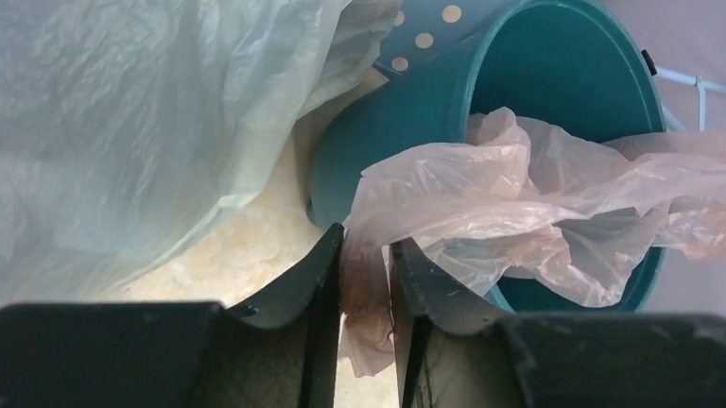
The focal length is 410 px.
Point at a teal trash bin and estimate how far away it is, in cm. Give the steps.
Pixel: (550, 63)
Opposite edges: (320, 141), (637, 49)
Apparent size = sqrt((637 - 320)**2 + (141 - 49)**2) = 330 px
Real size ~ 28.3 cm
Distance = focal length * real size / apparent size = 410 * 28.3 / 330 = 35.2 cm
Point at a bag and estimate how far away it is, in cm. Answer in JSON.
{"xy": [481, 202], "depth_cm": 15.8}
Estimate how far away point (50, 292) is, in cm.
20.6
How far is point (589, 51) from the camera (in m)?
0.328
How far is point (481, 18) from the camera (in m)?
0.435
